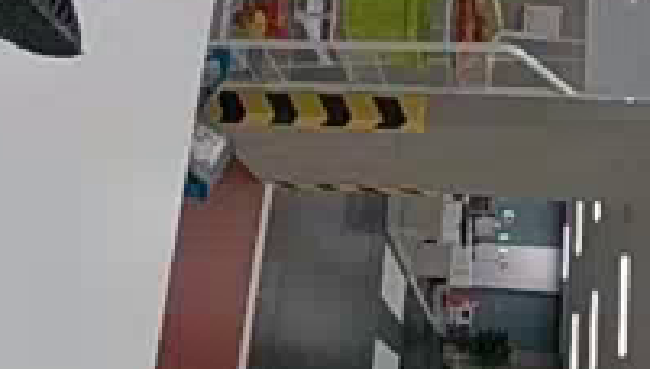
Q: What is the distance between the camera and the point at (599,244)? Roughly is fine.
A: 9.8m.
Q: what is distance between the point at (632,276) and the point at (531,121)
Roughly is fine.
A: 6.2m.
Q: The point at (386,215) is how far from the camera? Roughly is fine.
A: 6.9m.
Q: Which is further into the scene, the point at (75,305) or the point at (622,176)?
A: The point at (622,176).
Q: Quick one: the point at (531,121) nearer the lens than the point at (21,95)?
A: No.
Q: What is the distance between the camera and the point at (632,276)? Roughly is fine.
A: 7.7m.
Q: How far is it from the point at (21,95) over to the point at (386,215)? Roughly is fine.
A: 6.5m.
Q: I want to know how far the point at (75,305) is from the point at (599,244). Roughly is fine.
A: 10.2m.
